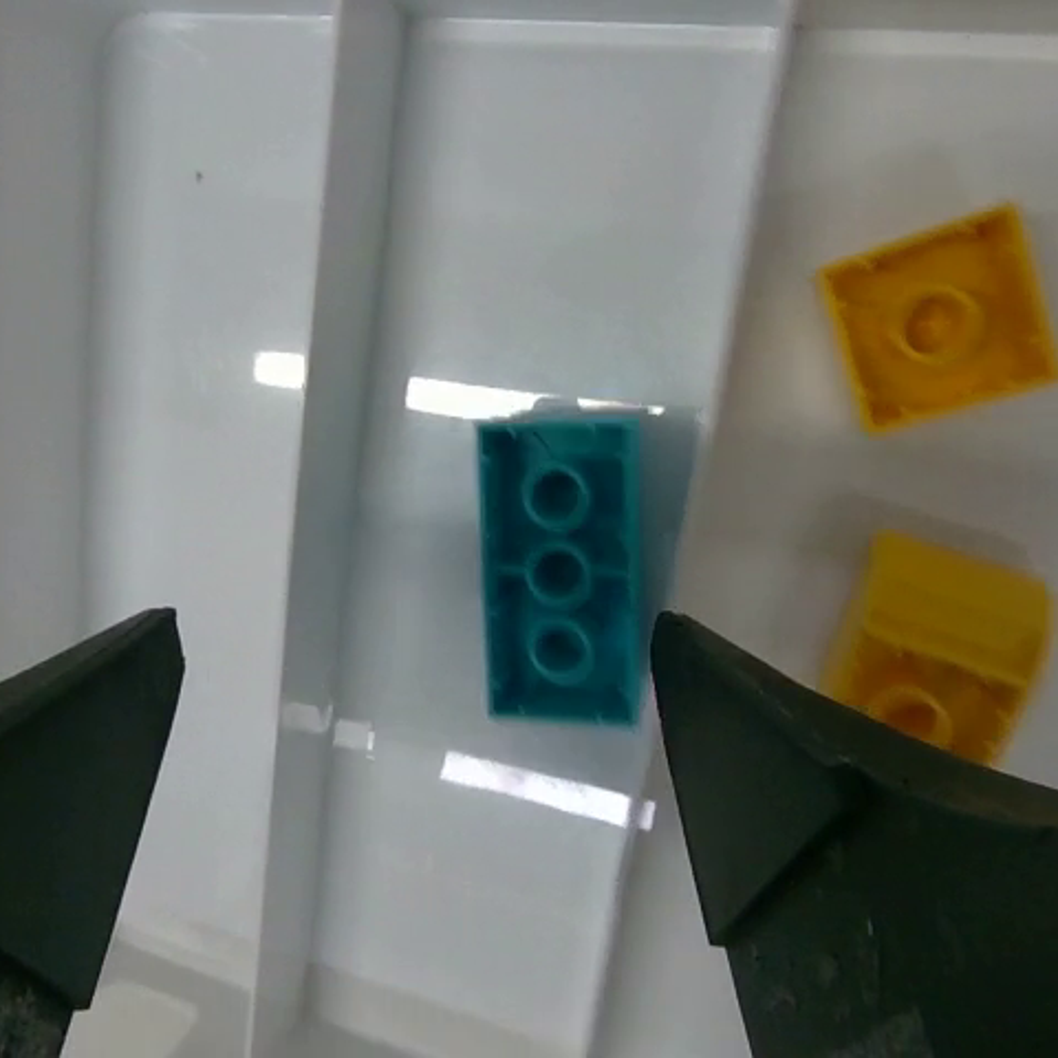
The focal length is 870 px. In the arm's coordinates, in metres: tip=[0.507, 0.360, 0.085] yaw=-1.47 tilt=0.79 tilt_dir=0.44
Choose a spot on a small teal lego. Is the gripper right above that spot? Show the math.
Small teal lego: at (563, 560)
Spot straight below the gripper: (466, 596)
Gap right in the picture ≈ 0.019 m
Gap up in the picture ≈ 0.007 m
Picture right, in the arm's axes = (cos(yaw), sin(yaw)) = (cos(-1.47), sin(-1.47)) = (0.101, -0.995)
Picture up, in the arm's axes = (-sin(yaw), cos(yaw)) = (0.995, 0.101)
Move = gap right * picture right + gap up * picture up = 0.019 * (0.101, -0.995) + 0.007 * (0.995, 0.101) = (0.009, -0.018) m
New position = tip + move = (0.507, 0.360) + (0.009, -0.018) = (0.516, 0.342) m
Length of the move = sqrt(0.009^2 + (-0.018)^2) = 0.02012 m
Lined up (within 0.02 m)? 0.02012 >= 0.02, so no
